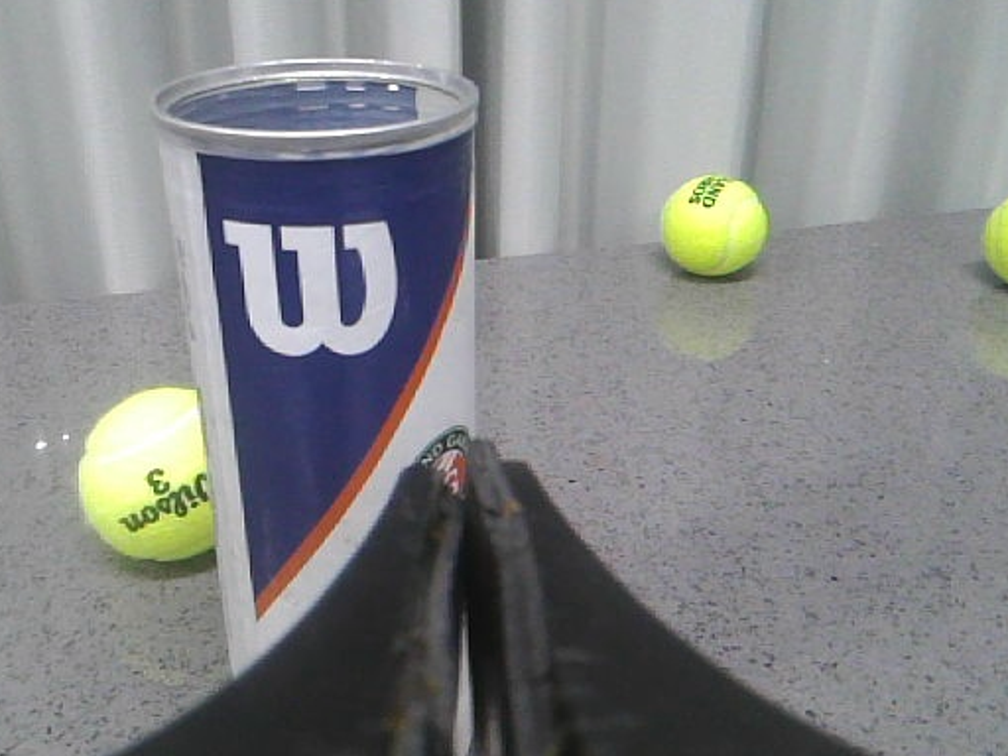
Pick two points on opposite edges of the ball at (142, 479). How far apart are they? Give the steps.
Actual size ≈ 6.2 cm
Opposite edges: (132, 396), (153, 560)
Apparent size = √((153 − 132)² + (560 − 396)²) = 165 px
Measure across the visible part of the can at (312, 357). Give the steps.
Actual size ≈ 6.5 cm
Opposite edges: (195, 374), (473, 335)
Apparent size = √((473 − 195)² + (374 − 335)²) = 281 px
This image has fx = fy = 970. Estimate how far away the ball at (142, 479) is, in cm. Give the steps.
Depth = focal length × actual size ÷ apparent size = 970 × 6.2 ÷ 165 = 36.4 cm
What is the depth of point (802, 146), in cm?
73.5
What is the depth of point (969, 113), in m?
0.753
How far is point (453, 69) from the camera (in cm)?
62.2
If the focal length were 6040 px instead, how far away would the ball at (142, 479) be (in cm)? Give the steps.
Depth = focal length × actual size ÷ apparent size = 6040 × 6.2 ÷ 165 = 227.0 cm
